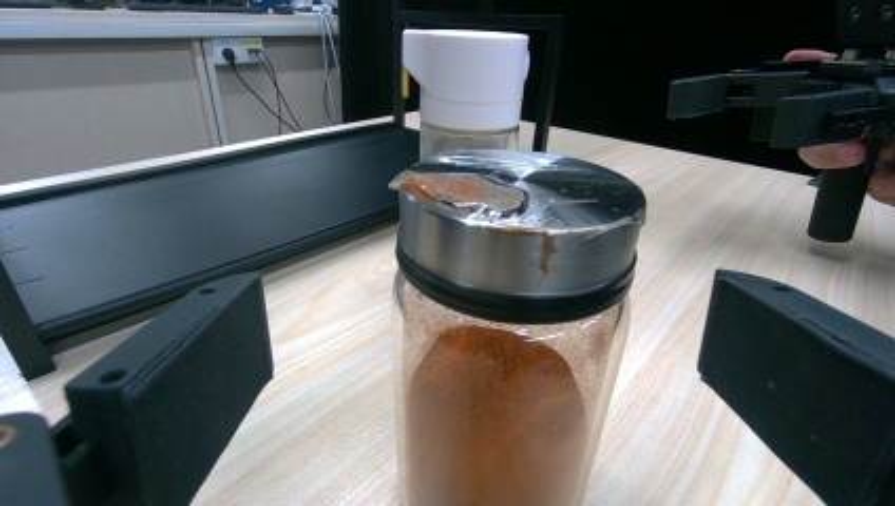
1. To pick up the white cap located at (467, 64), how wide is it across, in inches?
Approximately 2.2 in.
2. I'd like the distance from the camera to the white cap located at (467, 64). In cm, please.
22.9 cm.
